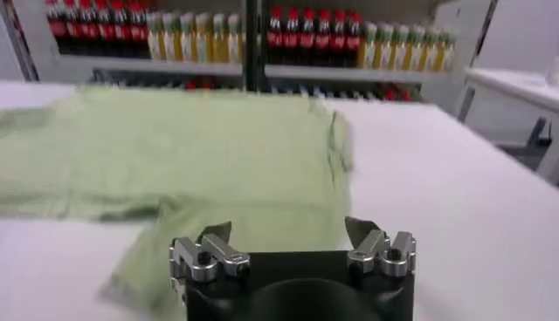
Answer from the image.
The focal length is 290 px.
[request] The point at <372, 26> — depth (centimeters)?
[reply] About 115.3 cm
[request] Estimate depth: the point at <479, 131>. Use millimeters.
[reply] About 2260 mm
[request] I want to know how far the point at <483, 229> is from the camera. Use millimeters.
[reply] About 340 mm
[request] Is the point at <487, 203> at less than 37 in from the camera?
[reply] Yes
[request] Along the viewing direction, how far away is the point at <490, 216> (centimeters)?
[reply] About 36.0 cm
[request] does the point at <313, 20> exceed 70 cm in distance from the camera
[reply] Yes
